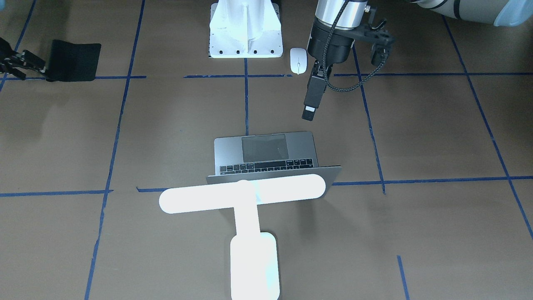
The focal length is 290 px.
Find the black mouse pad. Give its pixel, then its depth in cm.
(68, 62), 97.9 cm
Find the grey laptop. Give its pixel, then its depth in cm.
(239, 158), 86.0 cm
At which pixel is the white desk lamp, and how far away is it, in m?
(255, 255), 0.435 m
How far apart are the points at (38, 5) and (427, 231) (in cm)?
154.9
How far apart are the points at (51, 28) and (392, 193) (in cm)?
130.5
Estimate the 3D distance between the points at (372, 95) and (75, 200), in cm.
97.4
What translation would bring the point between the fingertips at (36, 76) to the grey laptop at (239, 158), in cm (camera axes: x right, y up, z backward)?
63.2, -25.3, 3.0
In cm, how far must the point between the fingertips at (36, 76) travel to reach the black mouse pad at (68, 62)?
12.0
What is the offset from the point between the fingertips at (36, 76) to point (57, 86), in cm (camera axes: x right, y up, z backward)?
2.3, -1.9, -5.7
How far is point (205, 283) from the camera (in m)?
0.729
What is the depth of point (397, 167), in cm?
88.1
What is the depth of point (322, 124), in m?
0.934
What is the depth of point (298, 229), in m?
0.790
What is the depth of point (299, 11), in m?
1.131
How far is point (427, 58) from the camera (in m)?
1.068
